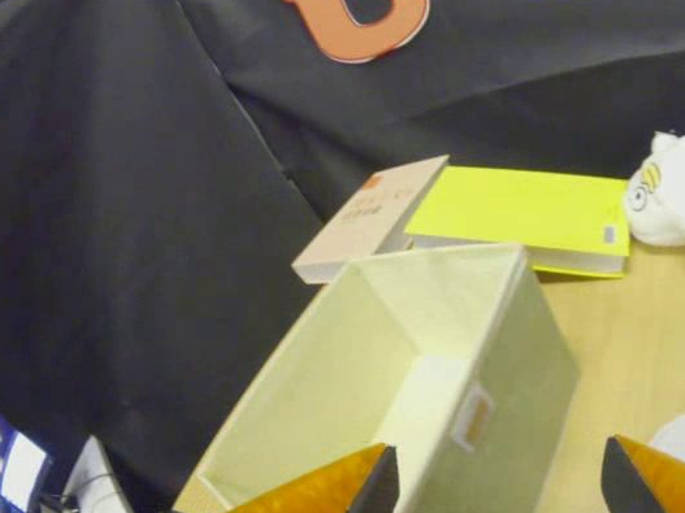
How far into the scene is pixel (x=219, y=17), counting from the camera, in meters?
0.744 meters or so.
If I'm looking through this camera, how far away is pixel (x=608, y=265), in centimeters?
It's roughly 38.0 centimeters from the lens.
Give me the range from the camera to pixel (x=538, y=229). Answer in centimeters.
Around 43.2 centimeters.
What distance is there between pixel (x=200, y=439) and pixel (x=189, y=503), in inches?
Approximately 17.2 inches.
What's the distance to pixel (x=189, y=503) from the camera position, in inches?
Somewhere near 18.4 inches.
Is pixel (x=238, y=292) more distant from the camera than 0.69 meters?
yes
